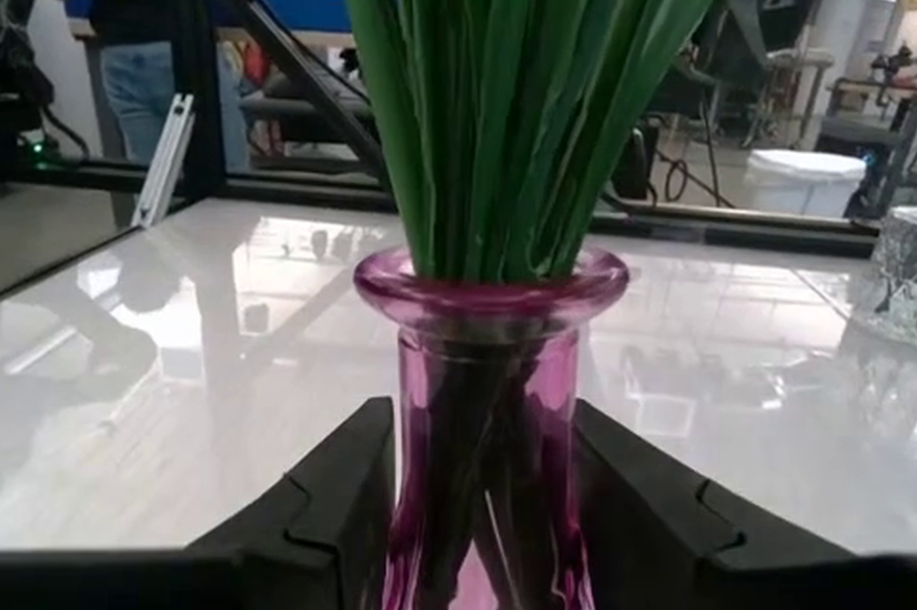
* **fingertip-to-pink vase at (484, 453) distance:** 1.0 inches
